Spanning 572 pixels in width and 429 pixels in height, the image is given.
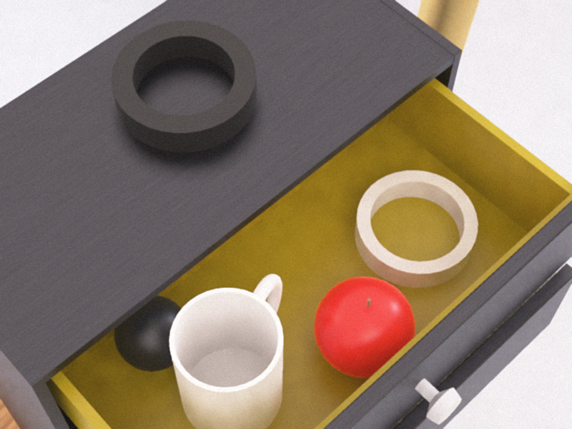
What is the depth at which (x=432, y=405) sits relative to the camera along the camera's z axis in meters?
0.680

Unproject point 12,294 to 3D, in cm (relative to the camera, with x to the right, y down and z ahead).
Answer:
(-18.3, 5.4, 66.3)

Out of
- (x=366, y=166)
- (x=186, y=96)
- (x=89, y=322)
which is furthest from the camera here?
(x=366, y=166)

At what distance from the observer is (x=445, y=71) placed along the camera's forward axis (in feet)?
2.612

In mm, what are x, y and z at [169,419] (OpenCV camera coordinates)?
(-87, 152, 732)

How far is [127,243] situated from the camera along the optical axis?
68.4 cm

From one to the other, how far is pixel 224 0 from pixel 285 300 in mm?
248

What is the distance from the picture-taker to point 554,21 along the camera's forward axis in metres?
2.496

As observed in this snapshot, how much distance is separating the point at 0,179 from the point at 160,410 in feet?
0.676

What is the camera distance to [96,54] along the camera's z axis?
774 millimetres

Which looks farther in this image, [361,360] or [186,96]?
[186,96]

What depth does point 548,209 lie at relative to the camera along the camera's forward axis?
2.550 feet

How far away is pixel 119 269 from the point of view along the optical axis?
0.674m

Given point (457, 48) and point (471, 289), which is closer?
point (471, 289)

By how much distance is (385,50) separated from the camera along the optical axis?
0.778 meters

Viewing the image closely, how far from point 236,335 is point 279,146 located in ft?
0.475

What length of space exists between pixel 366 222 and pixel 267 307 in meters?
0.156

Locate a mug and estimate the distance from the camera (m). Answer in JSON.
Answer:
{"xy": [229, 357], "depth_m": 0.755}
